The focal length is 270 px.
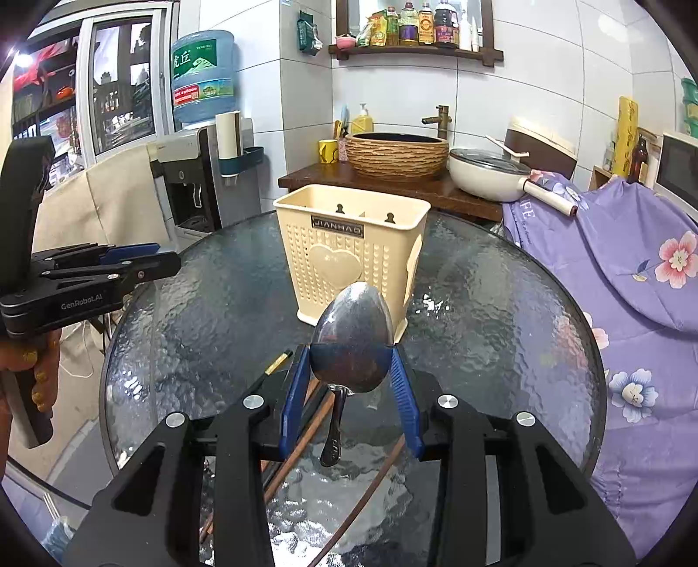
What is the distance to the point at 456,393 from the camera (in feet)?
0.81

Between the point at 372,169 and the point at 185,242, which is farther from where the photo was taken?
the point at 185,242

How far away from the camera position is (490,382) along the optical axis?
0.25m

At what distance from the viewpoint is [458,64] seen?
78.3 cm

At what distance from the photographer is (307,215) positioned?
238 millimetres

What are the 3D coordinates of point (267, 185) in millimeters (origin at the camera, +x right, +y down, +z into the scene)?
(-343, -406, 1054)

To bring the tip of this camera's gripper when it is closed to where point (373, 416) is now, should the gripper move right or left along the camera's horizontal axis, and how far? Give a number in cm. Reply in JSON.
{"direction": "right", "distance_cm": 2.3}

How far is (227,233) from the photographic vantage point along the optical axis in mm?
560

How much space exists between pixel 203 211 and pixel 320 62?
2.757 feet

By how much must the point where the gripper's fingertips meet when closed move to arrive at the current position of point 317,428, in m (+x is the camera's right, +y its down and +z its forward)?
(-0.029, 0.100, 0.091)

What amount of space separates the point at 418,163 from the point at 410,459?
81.1cm

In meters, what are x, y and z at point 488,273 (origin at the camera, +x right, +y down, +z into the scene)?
(0.241, -0.013, 0.419)

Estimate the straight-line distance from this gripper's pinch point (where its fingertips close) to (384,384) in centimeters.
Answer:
15.5

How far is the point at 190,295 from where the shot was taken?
15.02 inches

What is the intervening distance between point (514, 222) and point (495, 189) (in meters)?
0.11

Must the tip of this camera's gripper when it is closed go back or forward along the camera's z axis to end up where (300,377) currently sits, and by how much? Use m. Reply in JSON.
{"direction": "back", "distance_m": 0.039}

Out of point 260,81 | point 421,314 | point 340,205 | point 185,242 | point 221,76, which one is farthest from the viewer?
point 185,242

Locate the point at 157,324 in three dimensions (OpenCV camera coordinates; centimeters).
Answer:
(-28.7, 6.4, 32.7)

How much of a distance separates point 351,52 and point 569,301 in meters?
1.23

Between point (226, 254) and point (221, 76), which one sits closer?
point (226, 254)

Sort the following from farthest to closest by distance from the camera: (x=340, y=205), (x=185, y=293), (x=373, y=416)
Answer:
(x=185, y=293)
(x=340, y=205)
(x=373, y=416)

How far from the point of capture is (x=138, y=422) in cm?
19.8

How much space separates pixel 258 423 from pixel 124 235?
3.864ft

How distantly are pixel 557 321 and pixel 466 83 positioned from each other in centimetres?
104.3

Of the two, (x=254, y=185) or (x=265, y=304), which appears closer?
(x=265, y=304)

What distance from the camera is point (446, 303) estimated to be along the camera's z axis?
0.36 meters

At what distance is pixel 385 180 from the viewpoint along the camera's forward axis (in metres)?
0.85
